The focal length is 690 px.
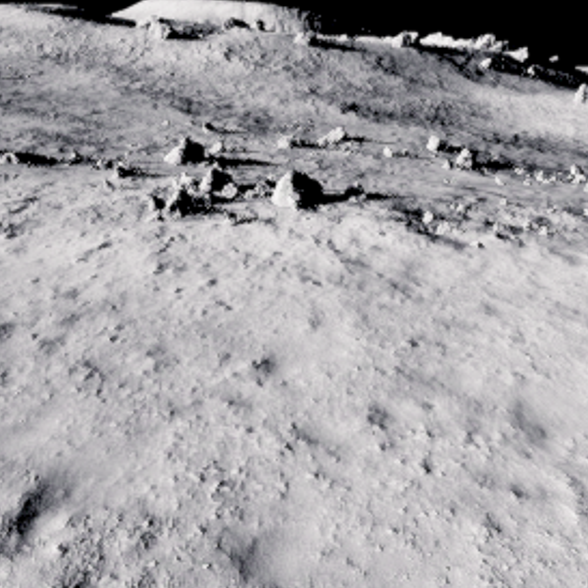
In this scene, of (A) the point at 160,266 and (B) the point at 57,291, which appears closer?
(B) the point at 57,291

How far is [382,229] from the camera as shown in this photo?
1872 cm

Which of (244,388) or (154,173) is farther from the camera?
(154,173)

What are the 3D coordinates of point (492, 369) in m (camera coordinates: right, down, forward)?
(3.03, 1.14, 10.13)

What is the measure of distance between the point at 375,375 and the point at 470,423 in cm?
184

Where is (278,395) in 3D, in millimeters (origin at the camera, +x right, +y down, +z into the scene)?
(-159, 1436, 9855)

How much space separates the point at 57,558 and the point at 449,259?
429 inches

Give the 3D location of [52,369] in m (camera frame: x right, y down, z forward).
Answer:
(-3.61, 1.16, 11.05)

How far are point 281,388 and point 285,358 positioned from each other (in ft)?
3.34

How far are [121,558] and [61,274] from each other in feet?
32.6

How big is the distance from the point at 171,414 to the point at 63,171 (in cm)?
2519

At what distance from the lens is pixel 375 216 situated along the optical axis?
20.5m

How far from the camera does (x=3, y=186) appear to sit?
27870mm

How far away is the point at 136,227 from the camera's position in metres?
20.2

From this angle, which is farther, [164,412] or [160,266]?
[160,266]

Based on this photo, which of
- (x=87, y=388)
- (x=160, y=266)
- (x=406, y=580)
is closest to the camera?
(x=406, y=580)

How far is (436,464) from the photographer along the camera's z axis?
26.3 feet

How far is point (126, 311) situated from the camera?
13321 mm

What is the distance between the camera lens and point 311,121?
60.7 m

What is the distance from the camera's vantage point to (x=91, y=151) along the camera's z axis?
3892 cm

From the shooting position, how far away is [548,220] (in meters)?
18.8

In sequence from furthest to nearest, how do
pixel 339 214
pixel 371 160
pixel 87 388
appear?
pixel 371 160 → pixel 339 214 → pixel 87 388

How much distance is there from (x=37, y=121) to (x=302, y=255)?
3806 centimetres
